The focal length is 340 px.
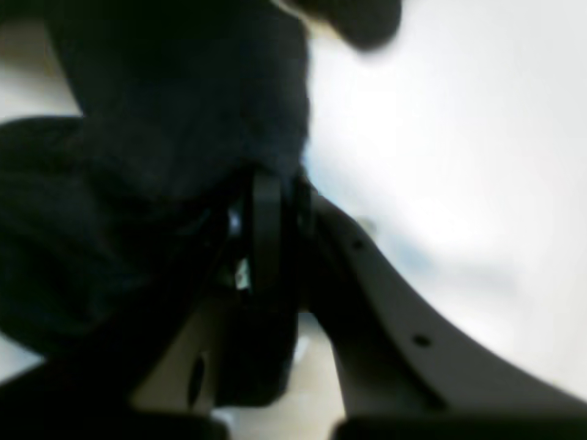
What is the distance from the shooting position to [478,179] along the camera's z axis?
10.3cm

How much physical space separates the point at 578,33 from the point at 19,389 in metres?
0.144

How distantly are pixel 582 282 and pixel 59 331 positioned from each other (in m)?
0.185

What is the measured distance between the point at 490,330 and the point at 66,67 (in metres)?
0.168

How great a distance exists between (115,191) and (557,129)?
14.0 centimetres

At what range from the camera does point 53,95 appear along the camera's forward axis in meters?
0.116

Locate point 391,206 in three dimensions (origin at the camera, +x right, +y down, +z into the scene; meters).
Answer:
(0.031, -0.004, 0.108)

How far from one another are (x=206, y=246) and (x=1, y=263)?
0.338 ft

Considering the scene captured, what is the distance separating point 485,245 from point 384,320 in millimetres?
64

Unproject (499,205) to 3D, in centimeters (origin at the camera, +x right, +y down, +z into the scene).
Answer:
(6.2, -0.5, 10.4)

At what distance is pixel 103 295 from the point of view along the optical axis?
12.4 cm

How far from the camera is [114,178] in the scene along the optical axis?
0.380ft

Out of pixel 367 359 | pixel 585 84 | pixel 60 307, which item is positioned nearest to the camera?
pixel 367 359

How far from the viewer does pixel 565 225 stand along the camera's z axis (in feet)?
0.336

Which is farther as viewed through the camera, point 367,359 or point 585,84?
point 585,84

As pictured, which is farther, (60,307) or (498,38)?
(60,307)

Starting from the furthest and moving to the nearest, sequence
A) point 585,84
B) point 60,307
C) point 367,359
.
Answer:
1. point 60,307
2. point 585,84
3. point 367,359

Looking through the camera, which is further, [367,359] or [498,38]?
[498,38]

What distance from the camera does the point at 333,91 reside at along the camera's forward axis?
0.103 meters

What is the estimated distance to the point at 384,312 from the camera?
0.206 feet

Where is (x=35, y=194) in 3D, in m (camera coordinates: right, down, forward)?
(-0.095, -0.010, 0.119)

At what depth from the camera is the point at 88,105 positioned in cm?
11.4

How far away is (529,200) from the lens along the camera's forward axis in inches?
4.03
